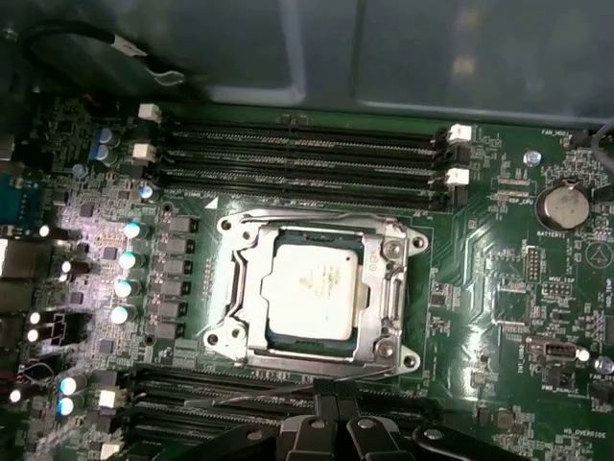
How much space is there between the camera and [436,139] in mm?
181

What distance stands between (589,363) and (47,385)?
260mm

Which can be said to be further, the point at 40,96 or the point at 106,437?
the point at 40,96

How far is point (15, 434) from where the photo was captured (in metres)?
0.19

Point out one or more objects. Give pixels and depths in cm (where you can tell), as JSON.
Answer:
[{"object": "cpu cover", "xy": [250, 287], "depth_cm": 18.0}, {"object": "thin wire locking lever", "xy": [240, 398]}]

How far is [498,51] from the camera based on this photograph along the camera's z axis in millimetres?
136

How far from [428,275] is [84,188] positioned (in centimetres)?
18.1

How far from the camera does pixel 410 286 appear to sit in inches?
7.15

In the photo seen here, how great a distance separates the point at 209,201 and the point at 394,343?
0.11 meters

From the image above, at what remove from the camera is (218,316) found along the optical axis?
18.5 centimetres

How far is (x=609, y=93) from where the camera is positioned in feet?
0.51

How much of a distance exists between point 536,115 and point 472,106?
0.03 meters

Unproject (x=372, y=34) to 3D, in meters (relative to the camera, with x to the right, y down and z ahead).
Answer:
(0.024, -0.072, 0.134)

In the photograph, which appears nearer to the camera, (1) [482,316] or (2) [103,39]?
(2) [103,39]

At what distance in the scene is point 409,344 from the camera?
0.18 meters

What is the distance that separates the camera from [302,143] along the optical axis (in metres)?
0.19

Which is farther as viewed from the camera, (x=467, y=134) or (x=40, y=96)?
(x=40, y=96)

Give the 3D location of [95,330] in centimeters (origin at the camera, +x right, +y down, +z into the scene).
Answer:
(-10.5, 4.7, 18.9)
